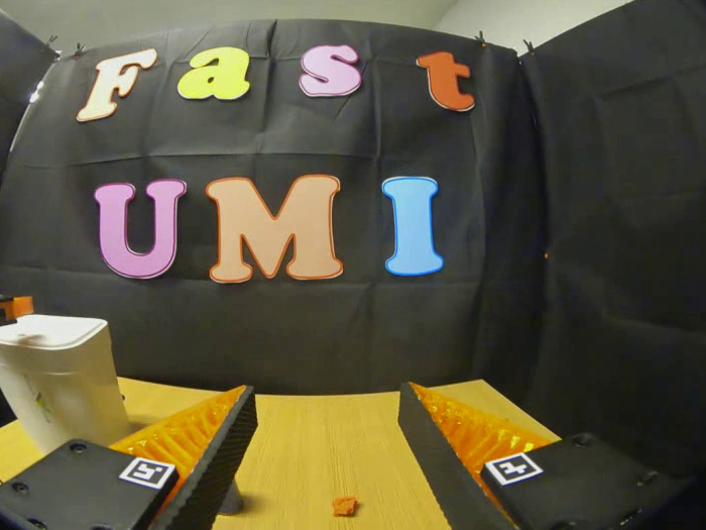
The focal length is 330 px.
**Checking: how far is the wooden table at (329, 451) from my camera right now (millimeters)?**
Approximately 559 mm

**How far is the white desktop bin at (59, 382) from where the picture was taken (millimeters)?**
Approximately 283 mm

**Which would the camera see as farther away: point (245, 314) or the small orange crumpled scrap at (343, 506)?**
Point (245, 314)

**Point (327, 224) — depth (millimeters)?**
Approximately 847 mm

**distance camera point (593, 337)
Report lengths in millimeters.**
Approximately 771 mm

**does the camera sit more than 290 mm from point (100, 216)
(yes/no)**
Yes

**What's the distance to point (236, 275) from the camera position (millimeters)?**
Approximately 816 mm

